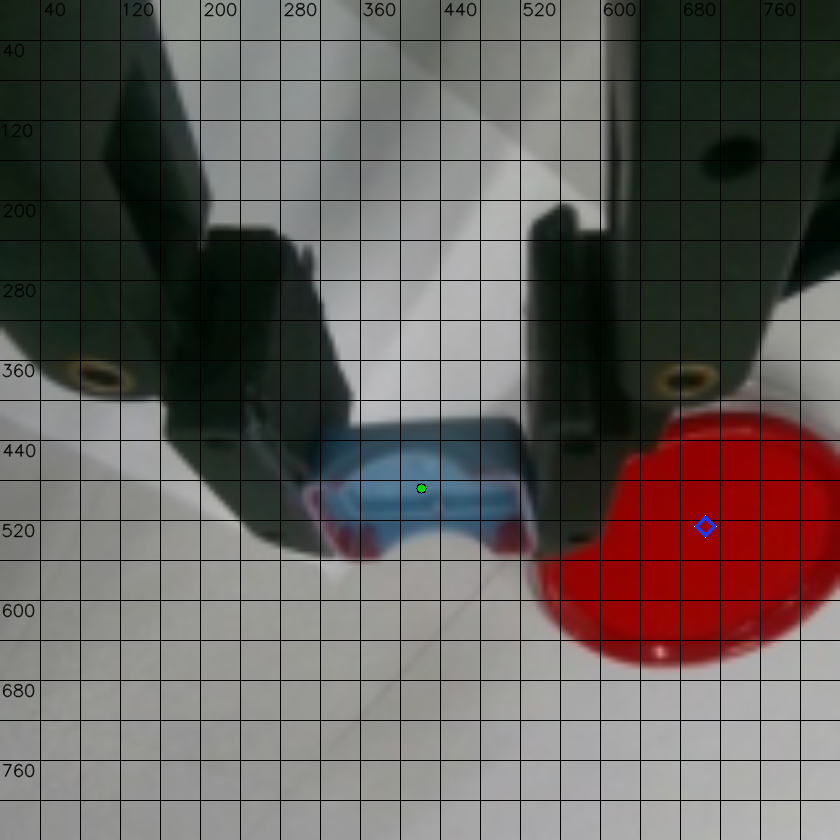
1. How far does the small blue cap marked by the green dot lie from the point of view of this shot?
Looks like 8.0 cm.
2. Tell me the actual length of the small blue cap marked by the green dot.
around 2.3 cm
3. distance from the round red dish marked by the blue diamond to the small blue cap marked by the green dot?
Somewhere around 11.1 cm.
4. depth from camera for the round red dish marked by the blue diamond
Its depth is about 17.4 cm.
